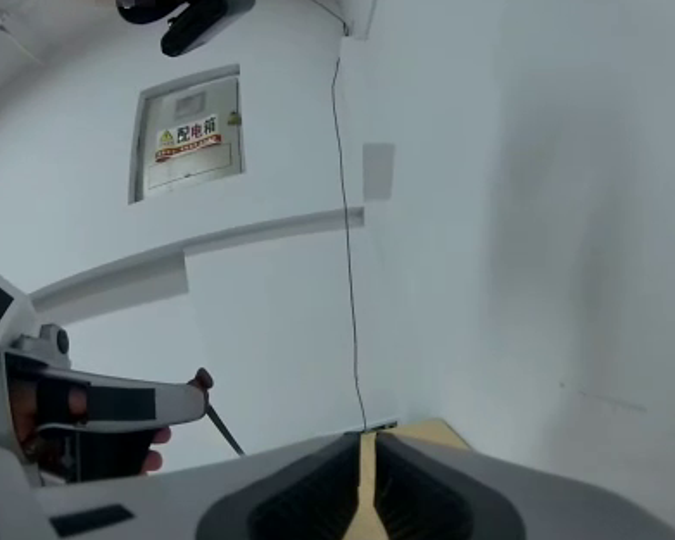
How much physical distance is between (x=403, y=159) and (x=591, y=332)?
0.671 m

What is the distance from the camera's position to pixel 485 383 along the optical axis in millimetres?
459

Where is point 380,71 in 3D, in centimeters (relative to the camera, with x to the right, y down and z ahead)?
(12.7, -66.1, 76.2)

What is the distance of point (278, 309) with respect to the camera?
35.55 inches

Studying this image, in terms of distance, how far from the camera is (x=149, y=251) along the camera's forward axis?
87.7 centimetres

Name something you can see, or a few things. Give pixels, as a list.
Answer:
- spoon [228,435]

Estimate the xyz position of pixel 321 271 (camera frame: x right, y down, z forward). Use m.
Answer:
(-0.056, 0.005, 0.928)

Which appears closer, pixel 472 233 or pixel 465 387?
pixel 472 233

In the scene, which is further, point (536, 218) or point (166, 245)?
point (166, 245)

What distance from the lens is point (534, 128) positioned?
0.270 metres

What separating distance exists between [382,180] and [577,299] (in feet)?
2.442

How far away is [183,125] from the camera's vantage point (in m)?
0.982

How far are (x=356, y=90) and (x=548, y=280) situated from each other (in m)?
0.975

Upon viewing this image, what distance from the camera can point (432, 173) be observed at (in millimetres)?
585

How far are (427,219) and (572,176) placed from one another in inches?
16.79

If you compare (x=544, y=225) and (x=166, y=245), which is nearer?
(x=544, y=225)

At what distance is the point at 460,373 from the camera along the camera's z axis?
56.9cm

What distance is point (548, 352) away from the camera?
0.291m
